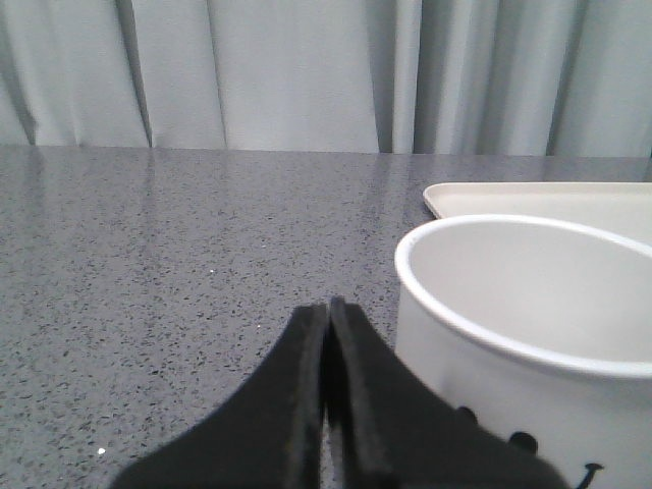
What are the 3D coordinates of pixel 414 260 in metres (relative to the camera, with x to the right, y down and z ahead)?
(0.030, 0.013, 0.171)

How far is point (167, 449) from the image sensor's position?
0.204 feet

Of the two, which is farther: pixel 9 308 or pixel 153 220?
pixel 153 220

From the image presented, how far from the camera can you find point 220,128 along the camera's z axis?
0.59 meters

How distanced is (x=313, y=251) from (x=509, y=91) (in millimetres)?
383

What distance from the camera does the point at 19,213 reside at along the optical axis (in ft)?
1.32

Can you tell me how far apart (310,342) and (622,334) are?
0.14 meters

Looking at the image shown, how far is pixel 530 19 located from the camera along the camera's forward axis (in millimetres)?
565

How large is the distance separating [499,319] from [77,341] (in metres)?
0.20

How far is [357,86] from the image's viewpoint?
0.58 m

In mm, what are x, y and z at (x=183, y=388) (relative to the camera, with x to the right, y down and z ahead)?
(-63, 74, 222)

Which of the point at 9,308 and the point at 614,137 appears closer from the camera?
the point at 9,308

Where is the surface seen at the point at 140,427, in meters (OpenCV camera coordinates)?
(-0.075, 0.082, 0.201)

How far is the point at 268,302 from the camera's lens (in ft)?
0.95

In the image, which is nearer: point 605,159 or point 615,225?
point 615,225

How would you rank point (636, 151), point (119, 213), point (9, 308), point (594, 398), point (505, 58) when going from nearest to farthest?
point (594, 398)
point (9, 308)
point (119, 213)
point (505, 58)
point (636, 151)

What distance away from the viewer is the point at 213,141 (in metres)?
0.59

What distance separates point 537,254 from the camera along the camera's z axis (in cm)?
19.5

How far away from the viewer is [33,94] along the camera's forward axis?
56.0 centimetres

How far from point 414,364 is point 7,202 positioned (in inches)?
15.94

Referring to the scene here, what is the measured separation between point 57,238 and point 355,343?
0.33 meters

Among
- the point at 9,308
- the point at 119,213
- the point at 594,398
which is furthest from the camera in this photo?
the point at 119,213

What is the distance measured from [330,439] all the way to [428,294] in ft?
0.17
